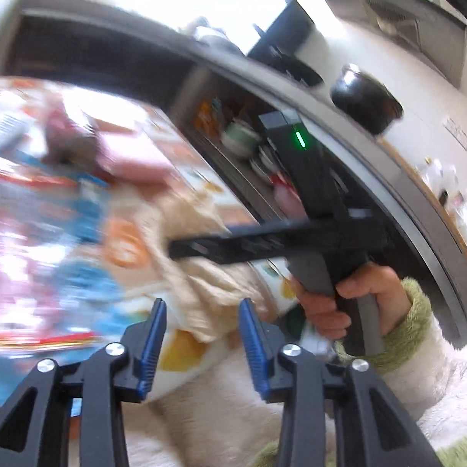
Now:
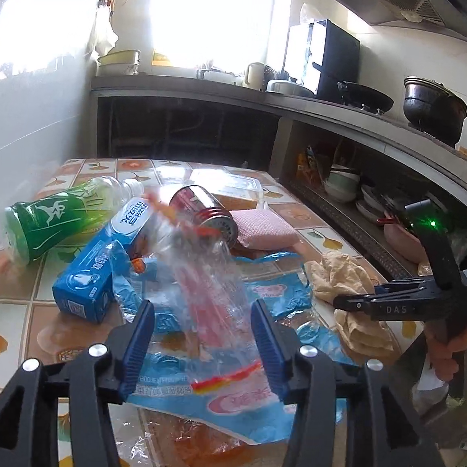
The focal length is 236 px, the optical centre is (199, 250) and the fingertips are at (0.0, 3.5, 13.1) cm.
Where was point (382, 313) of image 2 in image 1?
[237, 254]
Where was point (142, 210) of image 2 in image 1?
[10, 125]
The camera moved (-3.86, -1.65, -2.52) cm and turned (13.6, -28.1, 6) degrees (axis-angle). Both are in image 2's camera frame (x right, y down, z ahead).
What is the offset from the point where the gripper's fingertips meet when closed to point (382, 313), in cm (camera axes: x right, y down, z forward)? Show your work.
Same point in image 1: (237, 254)
Lens distortion: too large to triangulate
Depth by eye ≈ 15.1 cm
Right of the camera ≈ 15.7 cm
Down from the camera ≈ 5.5 cm
From the fingertips = (right, down, depth) - fingertips = (15.7, 5.5, 15.1) - (0.0, 3.5, 13.1) = (15.7, 2.0, 2.0) cm
Between the fingers? no
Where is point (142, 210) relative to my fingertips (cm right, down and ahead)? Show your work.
Same point in image 1: (10, 125)
Lens distortion: too large to triangulate
Depth by eye ≈ 30.2 cm
Right of the camera ≈ -7.5 cm
Down from the camera ≈ -5.2 cm
From the fingertips = (right, down, depth) - fingertips = (-7.5, -5.2, 30.2) - (0.0, 3.5, 13.1) = (-7.5, -8.7, 17.1) cm
Between the fingers? no
